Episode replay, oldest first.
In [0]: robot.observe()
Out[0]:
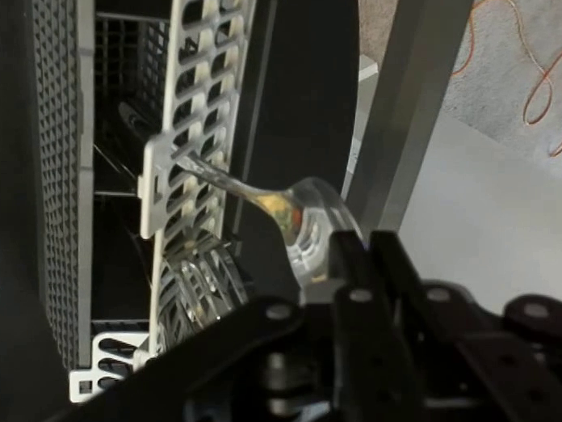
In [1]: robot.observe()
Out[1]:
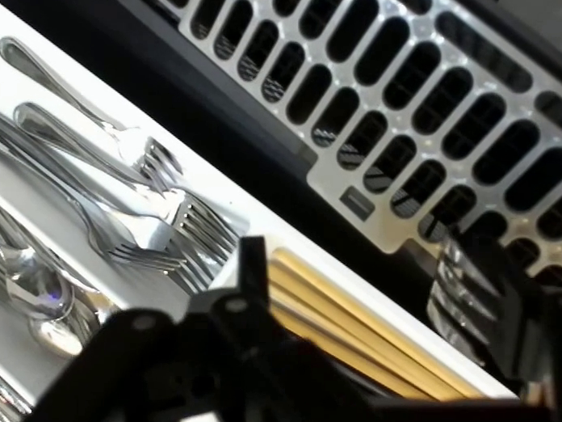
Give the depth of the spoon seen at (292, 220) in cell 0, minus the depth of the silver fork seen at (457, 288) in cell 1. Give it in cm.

2.7 centimetres.

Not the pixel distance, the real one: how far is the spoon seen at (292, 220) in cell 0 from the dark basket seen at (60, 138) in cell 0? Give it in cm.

Approx. 16.7 centimetres.

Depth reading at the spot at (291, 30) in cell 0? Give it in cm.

Approx. 44.9 centimetres.

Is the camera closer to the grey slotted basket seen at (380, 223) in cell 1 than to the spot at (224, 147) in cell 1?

Yep.

